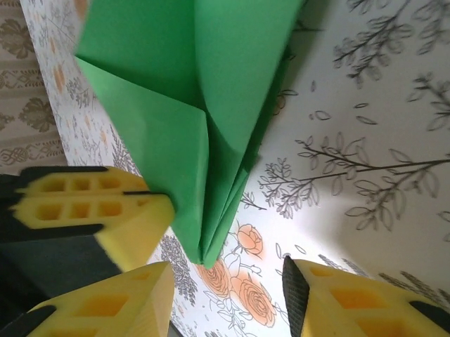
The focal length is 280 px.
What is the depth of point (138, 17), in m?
0.093
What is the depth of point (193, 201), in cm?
13.2
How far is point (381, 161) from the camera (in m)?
0.078
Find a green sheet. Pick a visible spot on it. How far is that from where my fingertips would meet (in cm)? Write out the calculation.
Where the fingertips would meet: at (230, 272), depth ~ 9.3 cm
Green sheet: at (180, 73), depth ~ 10.7 cm
Ahead = object depth - fingertip depth = 10.7 - 9.3 = 1.4 cm
Right of the fingertips ~ -1.9 cm
Down from the fingertips ~ -7.3 cm
Distance = sqrt(ahead**2 + right**2 + down**2) = sqrt(1.4**2 + (-1.9)**2 + (-7.3)**2) = 7.7 cm
